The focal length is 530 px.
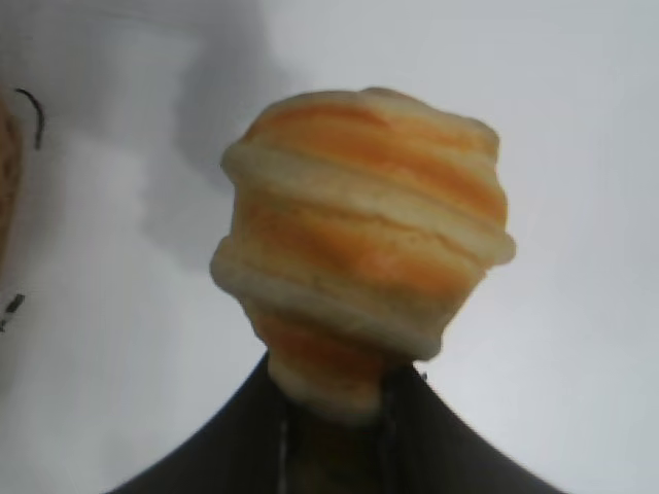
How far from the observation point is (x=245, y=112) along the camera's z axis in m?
0.335

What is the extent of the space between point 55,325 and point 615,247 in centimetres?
35.6

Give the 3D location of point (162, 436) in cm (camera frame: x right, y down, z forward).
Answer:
(-10.1, 11.9, 31.4)

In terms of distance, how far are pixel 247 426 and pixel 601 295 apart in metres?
0.330

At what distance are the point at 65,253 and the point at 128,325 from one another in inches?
2.23

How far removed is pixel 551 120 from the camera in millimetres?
357

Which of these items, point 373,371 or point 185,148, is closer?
point 373,371

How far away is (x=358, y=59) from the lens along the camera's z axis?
13.64 inches

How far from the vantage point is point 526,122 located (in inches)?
13.96

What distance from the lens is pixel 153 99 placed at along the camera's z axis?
331mm

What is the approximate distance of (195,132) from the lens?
0.331 metres

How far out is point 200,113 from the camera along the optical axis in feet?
1.091

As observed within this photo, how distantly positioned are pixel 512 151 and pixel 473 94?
0.046 m

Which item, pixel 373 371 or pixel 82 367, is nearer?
pixel 373 371

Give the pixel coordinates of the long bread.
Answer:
[366,251]

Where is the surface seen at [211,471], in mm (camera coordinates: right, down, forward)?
(-15, 30, 67)

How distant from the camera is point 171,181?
32.8 cm
